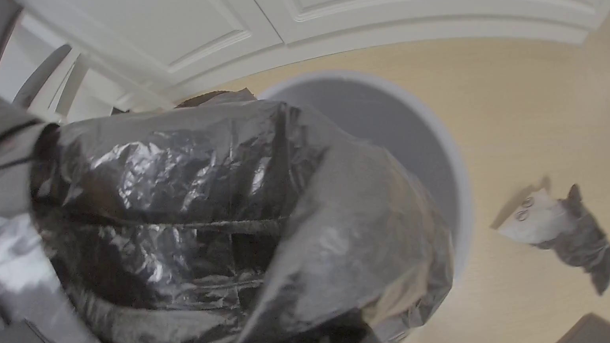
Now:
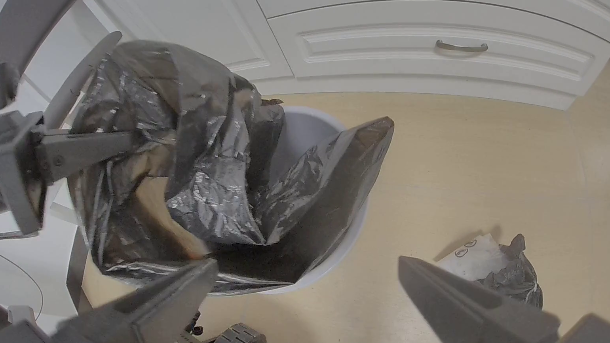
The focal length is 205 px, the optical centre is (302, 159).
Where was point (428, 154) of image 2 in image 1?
[461, 108]
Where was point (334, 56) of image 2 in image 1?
[331, 9]
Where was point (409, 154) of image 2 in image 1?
[440, 110]
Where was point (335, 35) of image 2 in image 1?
out of view
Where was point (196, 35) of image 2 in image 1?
[156, 22]
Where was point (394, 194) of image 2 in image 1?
hidden
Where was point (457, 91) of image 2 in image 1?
[474, 32]
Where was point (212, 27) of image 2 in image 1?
[173, 6]
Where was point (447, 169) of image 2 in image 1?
[486, 121]
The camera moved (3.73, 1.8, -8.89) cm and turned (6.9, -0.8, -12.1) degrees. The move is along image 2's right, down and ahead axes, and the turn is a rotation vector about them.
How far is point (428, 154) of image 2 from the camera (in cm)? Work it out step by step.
In image 1: (461, 108)
Lens distortion: too large to triangulate
Estimated depth ~ 41.8 cm
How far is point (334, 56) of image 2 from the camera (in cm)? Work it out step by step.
In image 1: (331, 9)
Lens distortion: too large to triangulate
Estimated depth ~ 45.1 cm
